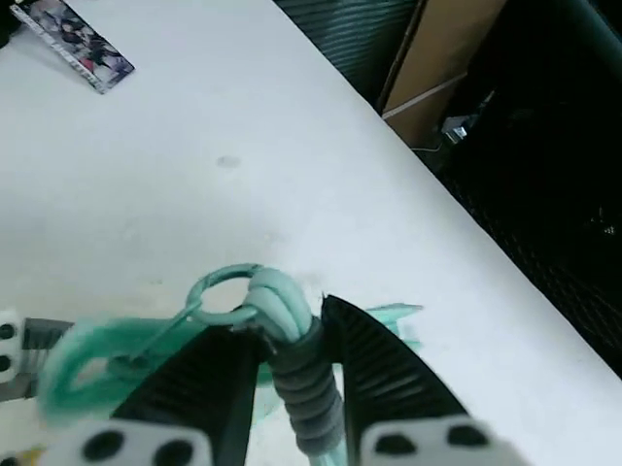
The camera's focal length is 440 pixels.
Between the point at (29, 258) and the point at (92, 140), the one lying at greater depth is the point at (92, 140).
The distance between the lens and the point at (275, 233) is 0.423 m.
The camera sees the point at (214, 217) at a depth of 0.411 m.
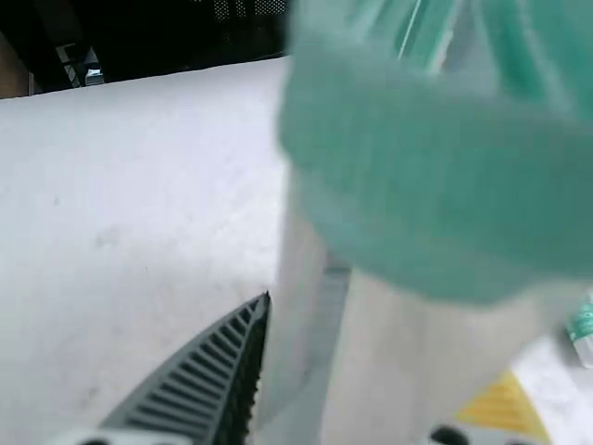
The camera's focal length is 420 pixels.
Between the point at (584, 416) and the point at (206, 284), the one lying at greater depth is the point at (206, 284).
The distance between the lens and the point at (192, 207) is 0.322 m.
The camera sees the point at (128, 89) at a depth of 0.433 m.
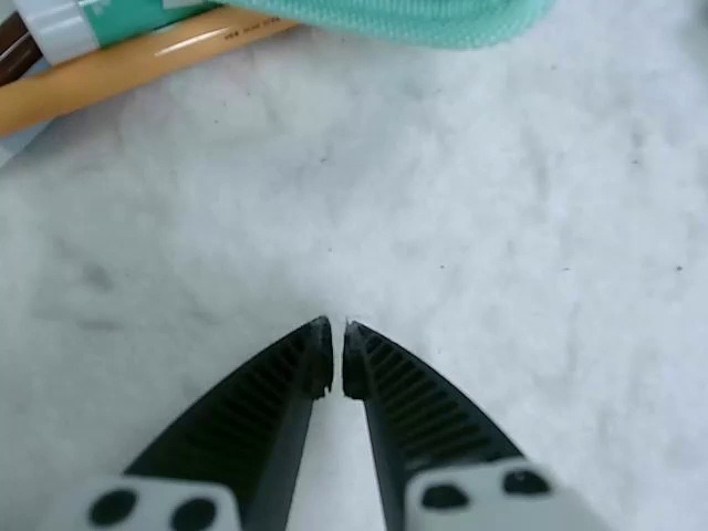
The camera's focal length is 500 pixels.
The distance between the lens and the point at (514, 431) is 0.152 m.
The camera sees the point at (630, 131) at a depth of 0.164 m.
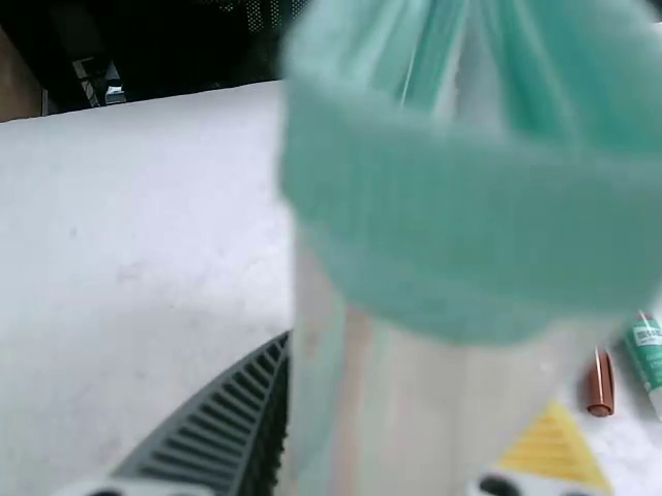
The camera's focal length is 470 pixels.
The distance between the lens and the point at (290, 327) is 0.276 m.
The camera sees the point at (156, 112) at a depth of 0.434 m.
